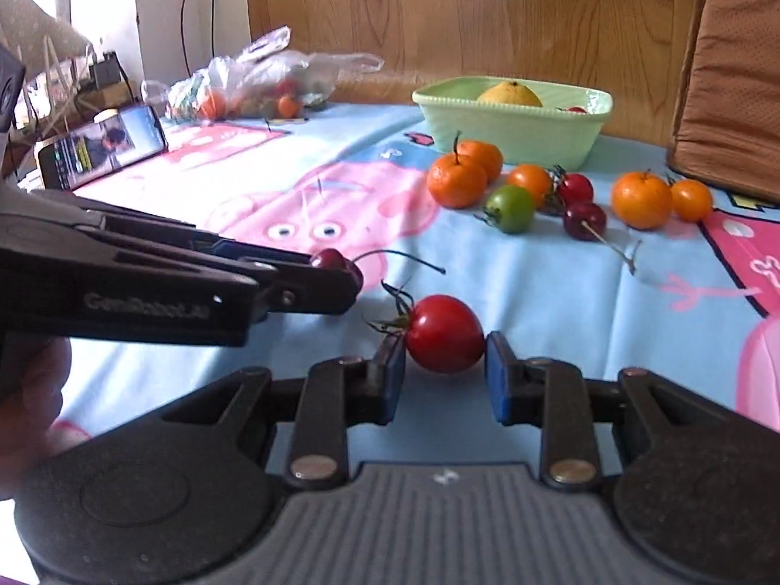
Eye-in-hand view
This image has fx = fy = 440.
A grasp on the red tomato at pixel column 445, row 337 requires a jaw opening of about 24 millimeters.
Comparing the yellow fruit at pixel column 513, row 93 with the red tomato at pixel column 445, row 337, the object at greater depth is the yellow fruit.
